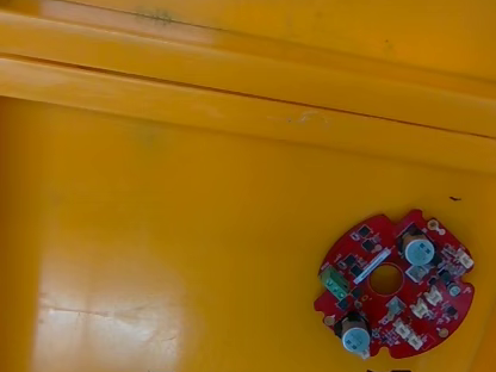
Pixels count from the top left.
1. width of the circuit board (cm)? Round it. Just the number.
9
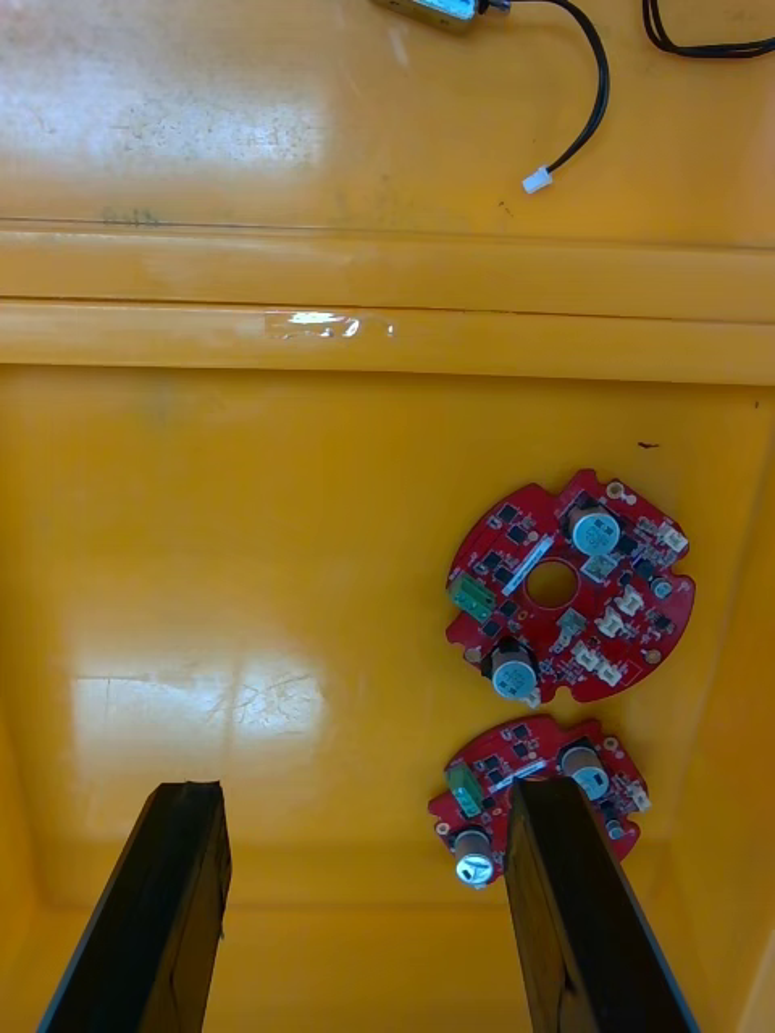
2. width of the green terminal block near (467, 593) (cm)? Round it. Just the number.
2
